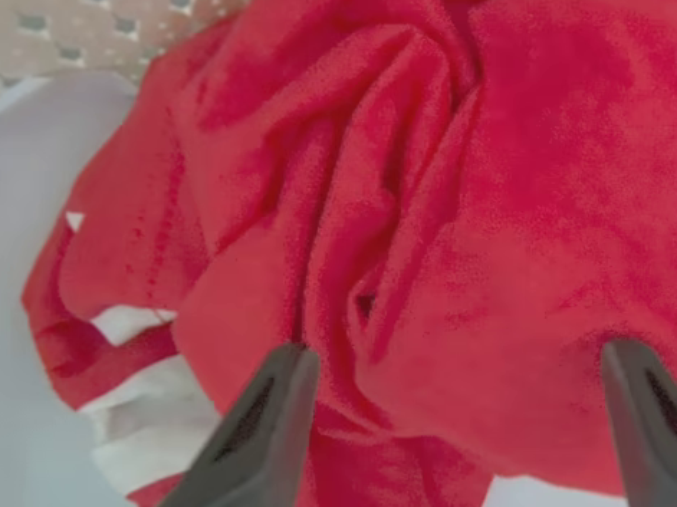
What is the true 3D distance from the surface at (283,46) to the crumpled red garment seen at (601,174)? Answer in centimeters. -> 6.0 centimetres or so.
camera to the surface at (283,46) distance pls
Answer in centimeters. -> Estimated at 12.8 centimetres.
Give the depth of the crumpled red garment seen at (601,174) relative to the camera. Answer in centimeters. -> Somewhere near 10.6 centimetres.
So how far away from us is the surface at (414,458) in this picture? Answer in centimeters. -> 13.4 centimetres, roughly.
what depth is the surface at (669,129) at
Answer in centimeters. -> The surface at (669,129) sits about 10.5 centimetres away.
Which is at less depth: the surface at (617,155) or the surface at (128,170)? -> The surface at (617,155) is nearer.
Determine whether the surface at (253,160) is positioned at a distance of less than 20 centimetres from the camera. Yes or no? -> yes
